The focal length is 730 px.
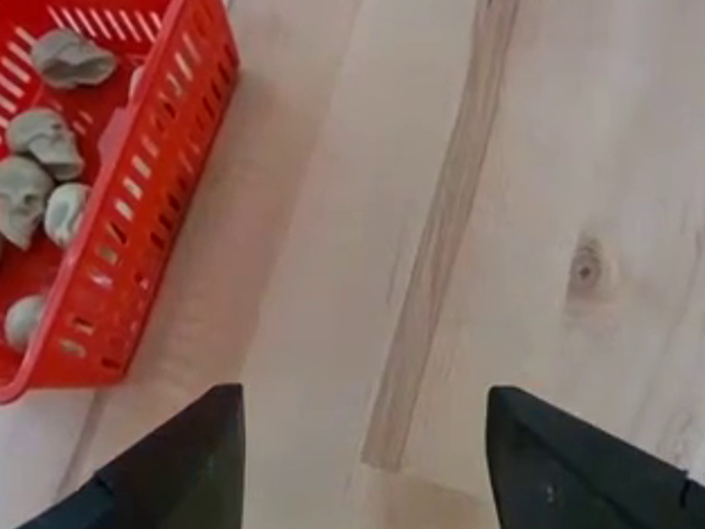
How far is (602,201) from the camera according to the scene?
0.213 meters

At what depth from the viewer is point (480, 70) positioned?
0.239m

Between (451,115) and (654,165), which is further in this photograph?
(451,115)

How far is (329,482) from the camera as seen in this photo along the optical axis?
205mm

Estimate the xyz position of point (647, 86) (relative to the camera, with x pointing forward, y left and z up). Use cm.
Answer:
(22.2, -8.6, 5.2)

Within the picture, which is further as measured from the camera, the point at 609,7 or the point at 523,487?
the point at 609,7

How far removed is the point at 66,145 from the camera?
254 millimetres

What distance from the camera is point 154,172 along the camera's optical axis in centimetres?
21.9

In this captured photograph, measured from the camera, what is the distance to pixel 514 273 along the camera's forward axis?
0.212 m

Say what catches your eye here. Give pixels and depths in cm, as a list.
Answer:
- red basket (3, 147): 27.3 cm

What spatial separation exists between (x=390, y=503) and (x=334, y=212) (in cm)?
9.1

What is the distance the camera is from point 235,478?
0.302ft

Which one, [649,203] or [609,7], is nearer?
[649,203]

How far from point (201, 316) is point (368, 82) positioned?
0.096m

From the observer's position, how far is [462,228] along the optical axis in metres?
0.222

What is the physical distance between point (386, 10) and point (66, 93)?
0.125 m

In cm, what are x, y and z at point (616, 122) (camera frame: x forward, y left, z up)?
(22.0, -7.7, 4.1)

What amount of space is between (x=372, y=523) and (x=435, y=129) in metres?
0.121
